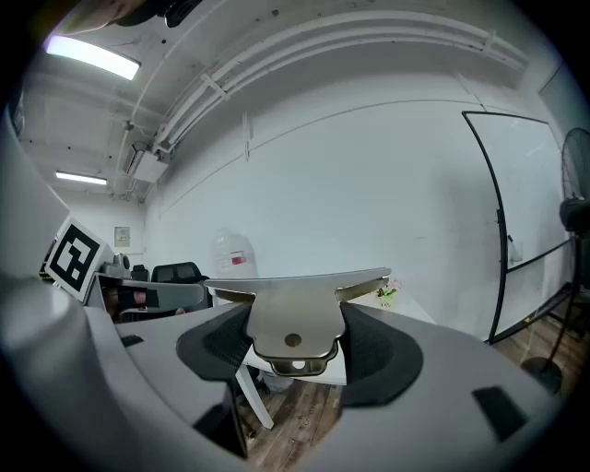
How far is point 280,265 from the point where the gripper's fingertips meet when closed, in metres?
1.01

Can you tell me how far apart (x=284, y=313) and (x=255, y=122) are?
1813mm

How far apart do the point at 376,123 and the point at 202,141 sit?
229.8cm

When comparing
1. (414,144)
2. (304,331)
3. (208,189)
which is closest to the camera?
(304,331)

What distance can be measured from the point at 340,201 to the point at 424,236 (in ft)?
1.99

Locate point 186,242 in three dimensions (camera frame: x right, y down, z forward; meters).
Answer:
(-1.606, 0.118, 1.729)

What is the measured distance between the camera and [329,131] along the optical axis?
963 mm

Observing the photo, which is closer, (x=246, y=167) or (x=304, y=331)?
(x=304, y=331)

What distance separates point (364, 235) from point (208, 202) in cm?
168.6

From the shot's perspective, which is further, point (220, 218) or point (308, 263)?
point (220, 218)

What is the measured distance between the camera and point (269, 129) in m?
1.19

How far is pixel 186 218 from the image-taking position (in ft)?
5.69

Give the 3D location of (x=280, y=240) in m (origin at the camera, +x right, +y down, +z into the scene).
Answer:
(-0.126, 0.042, 1.103)

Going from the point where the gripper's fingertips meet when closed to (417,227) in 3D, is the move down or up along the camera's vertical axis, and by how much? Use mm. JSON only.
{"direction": "up", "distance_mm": 102}

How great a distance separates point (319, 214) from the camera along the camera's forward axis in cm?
98.6

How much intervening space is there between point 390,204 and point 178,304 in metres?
1.05

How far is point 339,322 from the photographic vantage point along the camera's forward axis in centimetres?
7.2

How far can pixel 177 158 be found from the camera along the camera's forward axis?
6.594 ft

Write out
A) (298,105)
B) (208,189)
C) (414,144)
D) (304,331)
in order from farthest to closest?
(208,189)
(298,105)
(414,144)
(304,331)

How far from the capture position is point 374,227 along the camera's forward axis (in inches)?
32.90

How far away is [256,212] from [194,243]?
44.59 inches

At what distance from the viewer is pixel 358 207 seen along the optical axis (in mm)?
880

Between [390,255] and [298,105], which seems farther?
[298,105]

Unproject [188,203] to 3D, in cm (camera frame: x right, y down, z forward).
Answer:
(-158.7, -46.5, 172.4)

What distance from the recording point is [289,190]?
3.571ft

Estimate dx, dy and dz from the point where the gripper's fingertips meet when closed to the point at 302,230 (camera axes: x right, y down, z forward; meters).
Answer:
(0.054, -0.082, 0.927)

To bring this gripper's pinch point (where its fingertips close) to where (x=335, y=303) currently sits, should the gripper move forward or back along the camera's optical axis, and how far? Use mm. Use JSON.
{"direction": "back", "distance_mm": 19}
